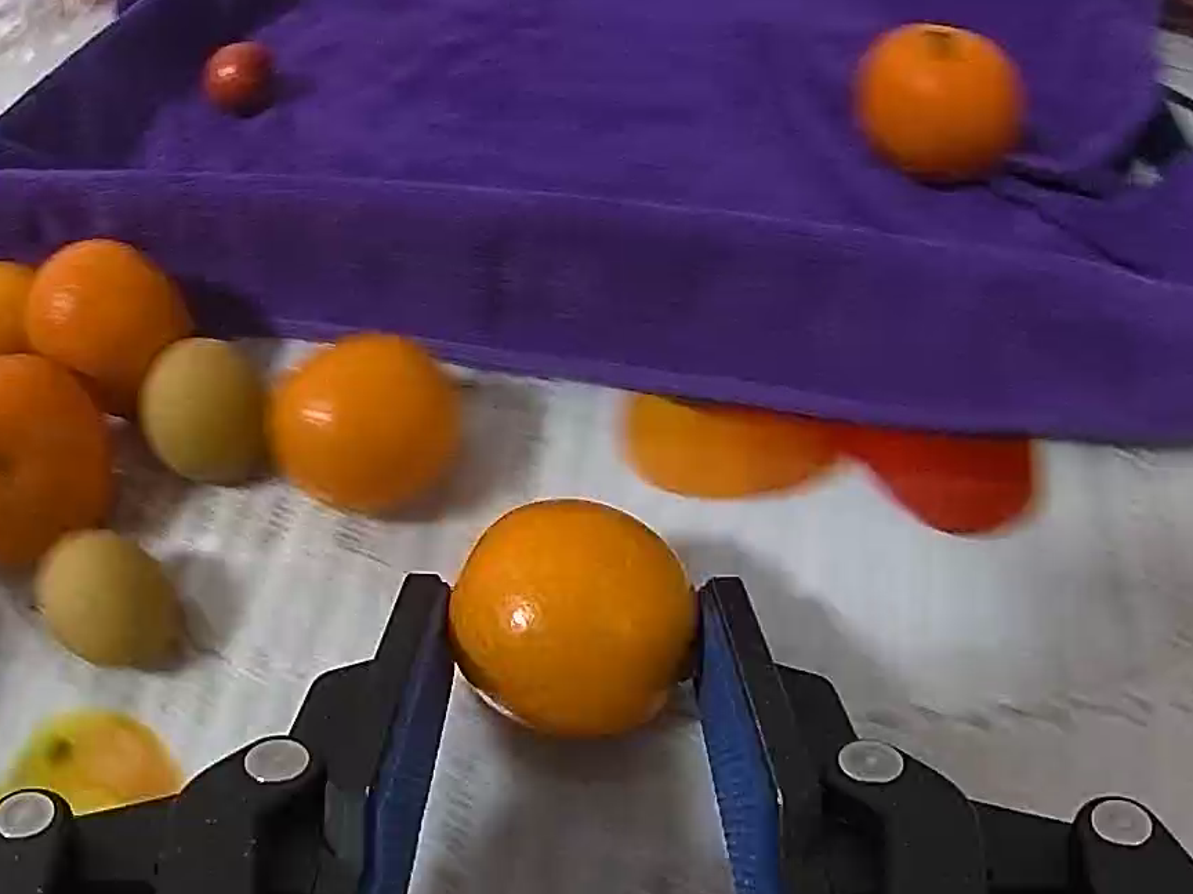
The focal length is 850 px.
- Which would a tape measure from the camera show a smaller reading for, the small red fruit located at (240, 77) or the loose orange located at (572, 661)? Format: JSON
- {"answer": "the loose orange"}
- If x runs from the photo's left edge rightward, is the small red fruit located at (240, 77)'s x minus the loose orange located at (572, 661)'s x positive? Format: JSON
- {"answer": "no"}
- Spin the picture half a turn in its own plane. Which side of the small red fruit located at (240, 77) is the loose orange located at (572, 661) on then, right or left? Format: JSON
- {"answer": "left"}
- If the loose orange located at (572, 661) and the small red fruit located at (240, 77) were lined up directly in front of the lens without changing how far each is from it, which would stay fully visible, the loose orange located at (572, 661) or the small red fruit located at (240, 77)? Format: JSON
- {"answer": "the loose orange"}
